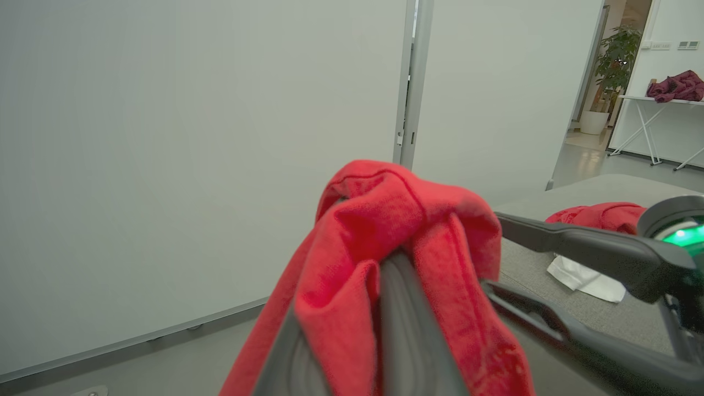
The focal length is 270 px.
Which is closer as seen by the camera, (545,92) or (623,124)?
(545,92)

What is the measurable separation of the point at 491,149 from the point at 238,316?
1.021 metres

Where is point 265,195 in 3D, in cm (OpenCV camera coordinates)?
(-20.3, 1.8, 62.3)

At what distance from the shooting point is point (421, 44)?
705 millimetres

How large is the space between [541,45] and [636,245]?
1152mm

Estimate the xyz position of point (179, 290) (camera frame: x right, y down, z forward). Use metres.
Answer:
(-0.391, 0.232, 0.590)

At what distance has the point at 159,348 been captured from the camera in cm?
62.9

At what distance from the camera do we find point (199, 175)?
0.537 m

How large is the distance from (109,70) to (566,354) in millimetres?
615

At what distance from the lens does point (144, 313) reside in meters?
0.566

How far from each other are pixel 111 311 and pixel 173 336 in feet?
0.625

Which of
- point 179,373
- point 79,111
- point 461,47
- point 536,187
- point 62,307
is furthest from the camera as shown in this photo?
point 536,187

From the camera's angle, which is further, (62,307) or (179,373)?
(179,373)

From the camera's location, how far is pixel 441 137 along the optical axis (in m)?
0.858

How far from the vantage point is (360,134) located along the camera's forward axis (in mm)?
704

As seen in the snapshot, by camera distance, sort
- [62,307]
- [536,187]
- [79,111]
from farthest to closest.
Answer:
[536,187] → [62,307] → [79,111]

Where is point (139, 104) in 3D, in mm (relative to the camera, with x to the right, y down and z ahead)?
(-368, -142, 448)

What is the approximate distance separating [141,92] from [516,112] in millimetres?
1142

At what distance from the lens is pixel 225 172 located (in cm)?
56.1

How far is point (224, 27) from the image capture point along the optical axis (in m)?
0.472

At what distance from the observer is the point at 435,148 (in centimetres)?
86.0

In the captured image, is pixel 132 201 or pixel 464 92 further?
pixel 464 92

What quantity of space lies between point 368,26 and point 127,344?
907 millimetres
